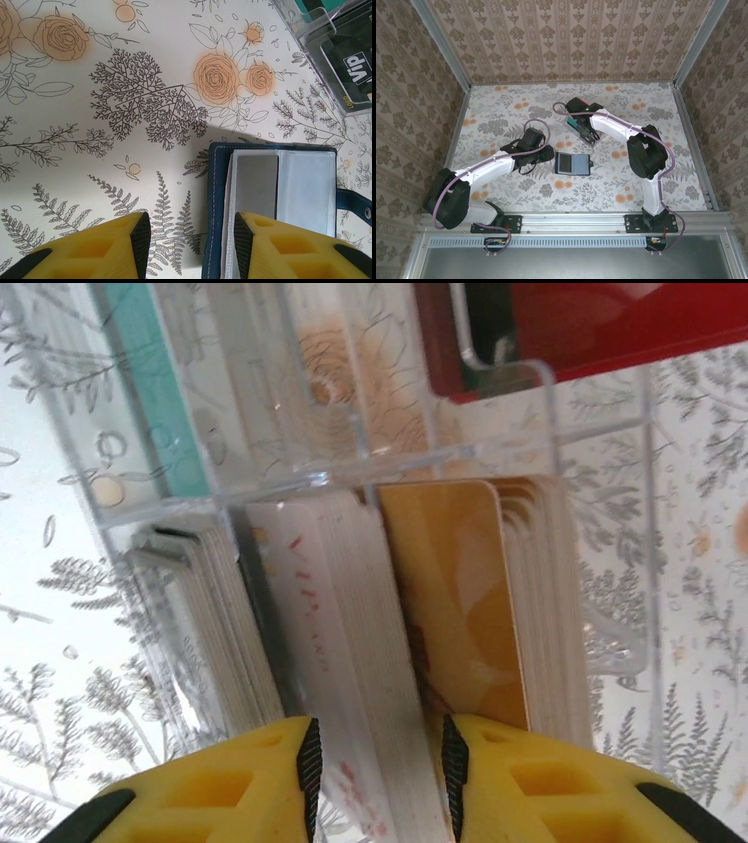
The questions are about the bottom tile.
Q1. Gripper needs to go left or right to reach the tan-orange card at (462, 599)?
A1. right

